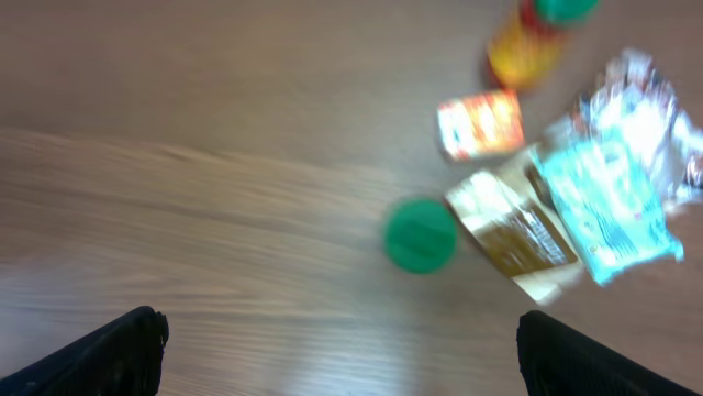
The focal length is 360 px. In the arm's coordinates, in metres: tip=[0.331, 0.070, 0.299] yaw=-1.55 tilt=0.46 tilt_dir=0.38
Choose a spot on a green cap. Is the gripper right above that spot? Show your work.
Green cap: pixel (421, 229)
Spot straight below the gripper: (393, 234)
Gap right in the image ~ 0.025 m
Gap up in the image ~ 0.005 m
Image right, in the arm's axes = (cos(yaw), sin(yaw)) = (cos(-1.55), sin(-1.55)) = (0.021, -1.000)
Image up, in the arm's axes = (-sin(yaw), cos(yaw)) = (1.000, 0.021)
Move = gap right * image right + gap up * image up = 0.025 * (0.021, -1.000) + 0.005 * (1.000, 0.021) = (0.006, -0.025) m
New position = tip + move = (0.331, 0.070) + (0.006, -0.025) = (0.337, 0.045) m
Length of the move = sqrt(0.006**2 + (-0.025)**2) = 0.026 m
Lined up (within 0.02 m)? 0.026 >= 0.02, so no
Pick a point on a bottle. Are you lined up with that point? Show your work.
Bottle: pixel (525, 47)
Spot straight below the gripper: (393, 234)
Gap right in the image ~ 0.112 m
Gap up in the image ~ 0.162 m
Image right, in the arm's axes = (cos(yaw), sin(yaw)) = (cos(-1.55), sin(-1.55)) = (0.021, -1.000)
Image up, in the arm's axes = (-sin(yaw), cos(yaw)) = (1.000, 0.021)
Move = gap right * image right + gap up * image up = 0.112 * (0.021, -1.000) + 0.162 * (1.000, 0.021) = (0.164, -0.109) m
New position = tip + move = (0.331, 0.070) + (0.164, -0.109) = (0.495, -0.039) m
Length of the move = sqrt(0.164**2 + (-0.109)**2) = 0.197 m
Lined up (within 0.02 m)? 0.197 >= 0.02, so no
